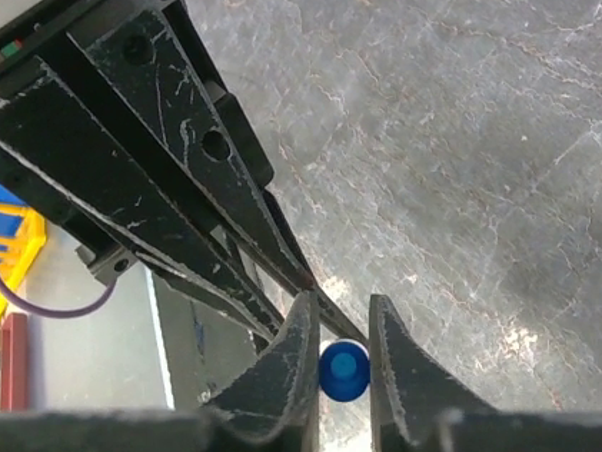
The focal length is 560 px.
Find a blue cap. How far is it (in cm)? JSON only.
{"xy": [345, 369], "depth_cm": 12.6}
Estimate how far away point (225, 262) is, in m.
0.17
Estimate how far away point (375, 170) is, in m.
0.35
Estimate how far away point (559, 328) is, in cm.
25.0
